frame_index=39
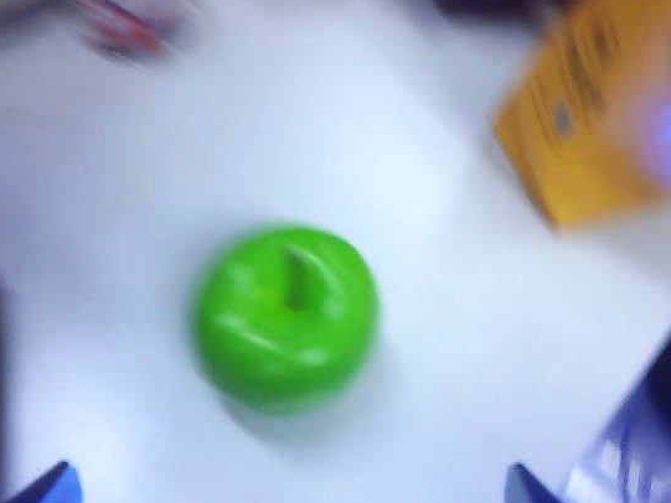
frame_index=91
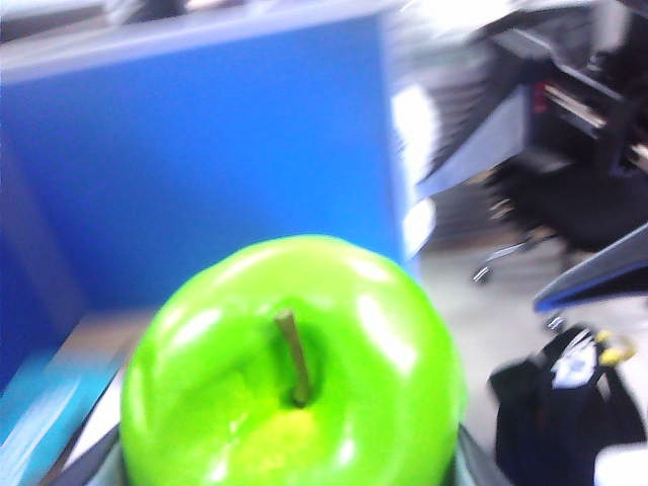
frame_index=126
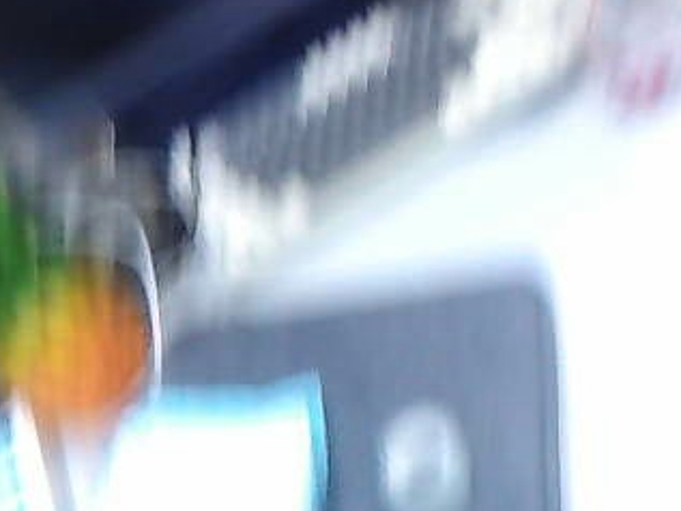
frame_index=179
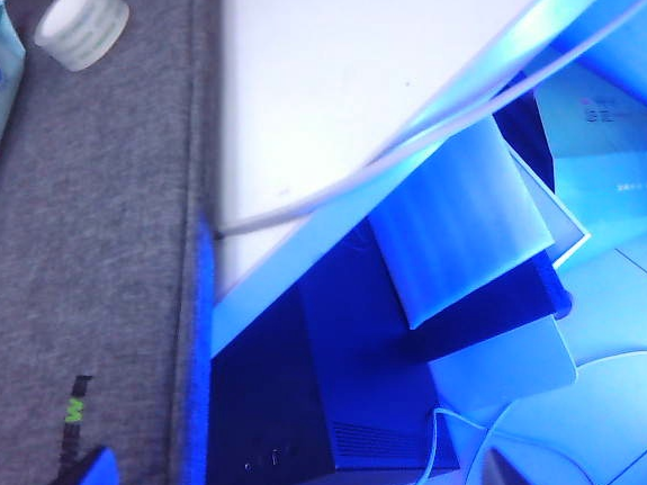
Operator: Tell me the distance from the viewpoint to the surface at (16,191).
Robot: About 25.5 centimetres.
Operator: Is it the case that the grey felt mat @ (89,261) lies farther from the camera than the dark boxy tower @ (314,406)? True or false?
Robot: False.
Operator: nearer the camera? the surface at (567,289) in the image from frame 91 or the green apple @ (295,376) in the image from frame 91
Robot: Going with the green apple @ (295,376) in the image from frame 91.
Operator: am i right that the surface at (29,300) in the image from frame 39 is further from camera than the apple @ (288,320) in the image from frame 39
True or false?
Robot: True.
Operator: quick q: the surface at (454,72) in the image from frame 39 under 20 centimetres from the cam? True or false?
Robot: False.
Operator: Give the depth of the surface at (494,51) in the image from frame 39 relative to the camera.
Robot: Close to 41.7 centimetres.
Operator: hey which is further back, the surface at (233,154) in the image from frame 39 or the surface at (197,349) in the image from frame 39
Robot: My answer is the surface at (233,154) in the image from frame 39.
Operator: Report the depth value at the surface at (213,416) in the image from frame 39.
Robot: Maybe 25.6 centimetres.
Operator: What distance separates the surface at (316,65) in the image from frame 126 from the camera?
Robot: It's about 79.1 centimetres away.
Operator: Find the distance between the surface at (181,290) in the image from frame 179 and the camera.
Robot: It's about 18.4 centimetres away.
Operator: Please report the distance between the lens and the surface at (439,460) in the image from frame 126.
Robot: About 51.8 centimetres from the camera.
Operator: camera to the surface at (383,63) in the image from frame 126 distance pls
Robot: Approximately 76.2 centimetres.
